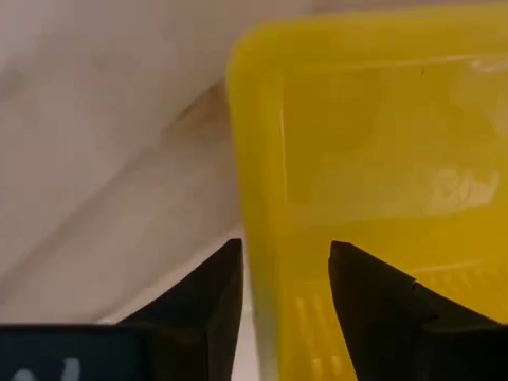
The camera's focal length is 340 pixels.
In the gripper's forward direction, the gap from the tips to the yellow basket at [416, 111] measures 3 centimetres.
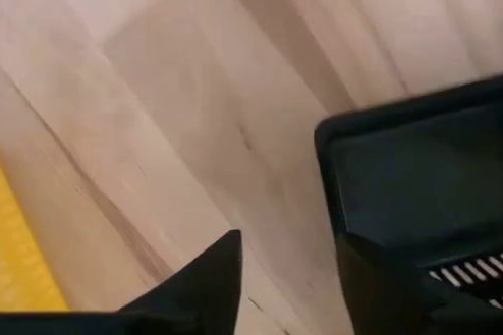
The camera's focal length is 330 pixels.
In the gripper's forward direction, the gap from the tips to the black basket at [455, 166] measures 8 centimetres.
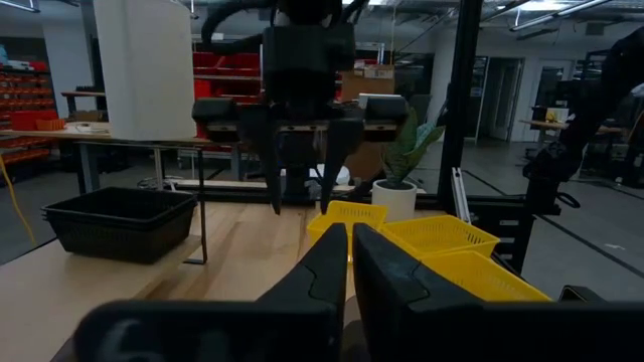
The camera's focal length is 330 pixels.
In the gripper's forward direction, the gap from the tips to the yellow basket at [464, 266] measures 30 centimetres.
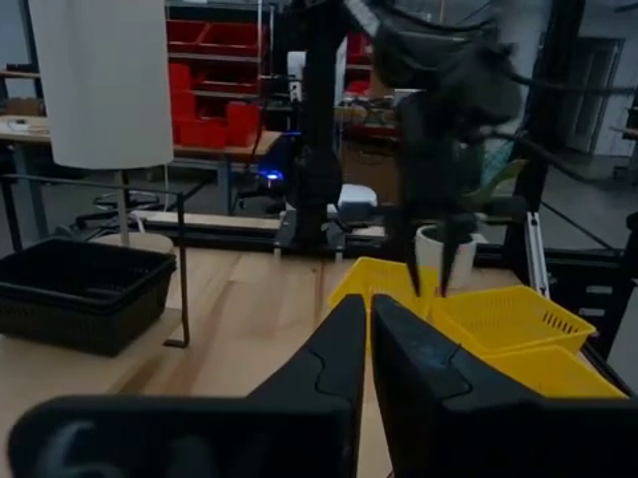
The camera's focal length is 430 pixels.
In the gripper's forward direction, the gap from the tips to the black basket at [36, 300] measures 23 centimetres.
